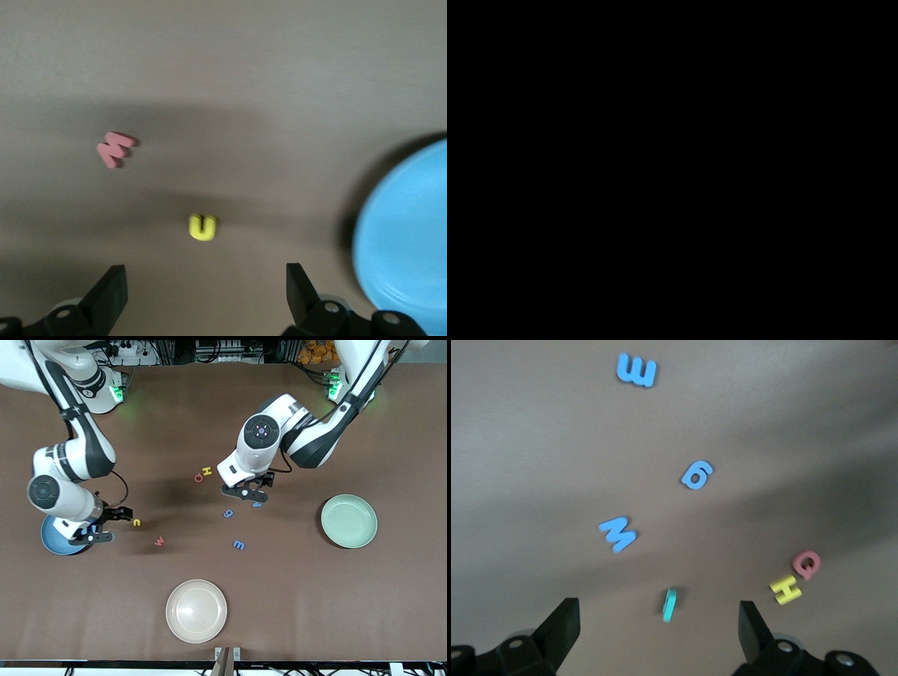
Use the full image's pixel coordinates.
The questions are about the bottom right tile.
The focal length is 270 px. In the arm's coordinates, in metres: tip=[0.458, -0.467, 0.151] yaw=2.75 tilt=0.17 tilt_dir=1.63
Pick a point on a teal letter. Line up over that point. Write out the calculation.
Teal letter: pixel (670, 604)
Spot straight below the gripper: (657, 532)
Error right in the image: about 0.011 m
Error up in the image: about -0.083 m
Image right, in the arm's axes = (cos(yaw), sin(yaw)) = (cos(2.75), sin(2.75)) = (-0.924, 0.382)
Image up, in the arm's axes = (-sin(yaw), cos(yaw)) = (-0.382, -0.924)
Move = error right * image right + error up * image up = 0.011 * (-0.924, 0.382) + (-0.083) * (-0.382, -0.924) = (0.022, 0.081) m
New position = tip + move = (0.458, -0.467) + (0.022, 0.081) = (0.480, -0.386) m
Length of the move = sqrt(0.022^2 + 0.081^2) = 0.084 m
Lined up to begin with (within 0.02 m)? 0.084 >= 0.02, so no
